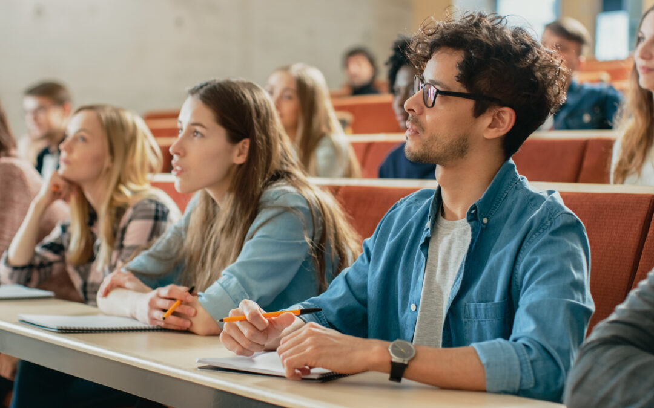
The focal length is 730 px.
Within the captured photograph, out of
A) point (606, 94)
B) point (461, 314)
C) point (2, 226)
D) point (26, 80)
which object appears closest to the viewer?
point (461, 314)

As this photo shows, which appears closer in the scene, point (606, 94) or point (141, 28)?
point (606, 94)

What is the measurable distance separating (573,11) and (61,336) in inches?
301

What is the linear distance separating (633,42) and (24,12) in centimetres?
592

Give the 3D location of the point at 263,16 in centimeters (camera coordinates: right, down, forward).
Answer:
(-64, -189, 739)

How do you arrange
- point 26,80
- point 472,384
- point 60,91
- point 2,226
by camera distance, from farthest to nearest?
point 26,80 > point 60,91 > point 2,226 > point 472,384

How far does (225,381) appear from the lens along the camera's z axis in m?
1.06

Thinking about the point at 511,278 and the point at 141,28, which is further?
the point at 141,28

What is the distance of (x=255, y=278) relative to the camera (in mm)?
1606

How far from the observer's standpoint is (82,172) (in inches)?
90.0

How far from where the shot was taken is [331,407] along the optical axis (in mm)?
921

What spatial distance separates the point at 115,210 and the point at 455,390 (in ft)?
4.93

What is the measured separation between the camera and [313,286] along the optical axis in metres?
1.75

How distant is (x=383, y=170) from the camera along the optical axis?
3043 millimetres

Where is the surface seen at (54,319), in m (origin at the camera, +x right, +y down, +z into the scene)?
(-0.58, 0.25, 1.56)

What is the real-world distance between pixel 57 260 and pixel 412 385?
1672mm

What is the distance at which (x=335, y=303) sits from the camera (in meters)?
1.39

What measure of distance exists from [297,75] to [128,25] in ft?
11.5

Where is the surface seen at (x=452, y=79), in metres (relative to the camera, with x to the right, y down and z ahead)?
(0.22, -0.22, 1.28)

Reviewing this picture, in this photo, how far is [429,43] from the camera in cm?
133

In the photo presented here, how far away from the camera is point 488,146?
130 cm

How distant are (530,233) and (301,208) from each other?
0.69 meters

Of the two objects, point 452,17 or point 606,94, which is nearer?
point 452,17
